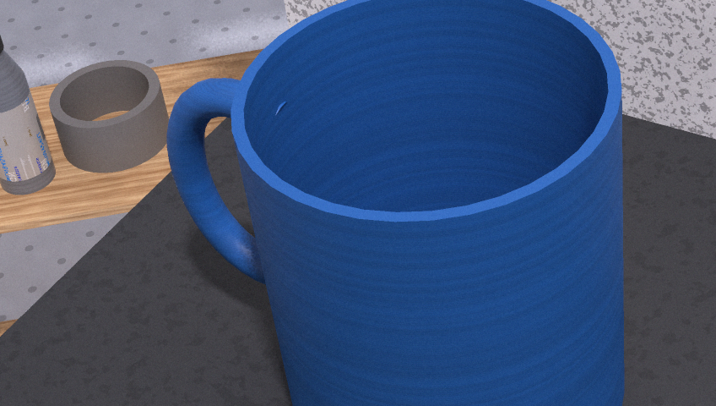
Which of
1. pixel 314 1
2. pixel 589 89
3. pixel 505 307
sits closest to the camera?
pixel 505 307

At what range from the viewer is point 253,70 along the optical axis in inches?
14.10

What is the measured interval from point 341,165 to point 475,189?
0.132 feet

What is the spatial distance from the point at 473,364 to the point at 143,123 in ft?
3.081

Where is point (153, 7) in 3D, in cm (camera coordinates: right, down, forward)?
(-27.0, -25.7, 198.7)

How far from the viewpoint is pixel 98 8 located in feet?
6.567

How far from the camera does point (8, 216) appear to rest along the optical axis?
123.7cm

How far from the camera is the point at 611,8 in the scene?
0.464 metres

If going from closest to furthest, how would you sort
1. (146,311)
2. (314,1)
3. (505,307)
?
(505,307), (146,311), (314,1)

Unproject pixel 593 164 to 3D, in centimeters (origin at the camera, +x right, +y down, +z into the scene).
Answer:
(5.0, -0.8, 32.3)

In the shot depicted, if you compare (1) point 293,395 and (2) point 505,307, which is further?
(1) point 293,395

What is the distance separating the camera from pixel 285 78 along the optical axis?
1.216ft

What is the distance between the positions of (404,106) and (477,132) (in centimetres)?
2.1

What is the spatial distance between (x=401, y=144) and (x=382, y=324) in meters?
0.084

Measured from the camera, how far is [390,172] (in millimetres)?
411

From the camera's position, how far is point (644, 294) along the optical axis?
1.396 feet

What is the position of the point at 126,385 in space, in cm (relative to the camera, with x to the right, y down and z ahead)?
(-6.5, 5.1, 42.3)

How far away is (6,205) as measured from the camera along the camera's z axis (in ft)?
4.098

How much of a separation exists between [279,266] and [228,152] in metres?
0.157

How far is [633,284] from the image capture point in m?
0.429

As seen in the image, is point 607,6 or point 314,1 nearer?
point 607,6
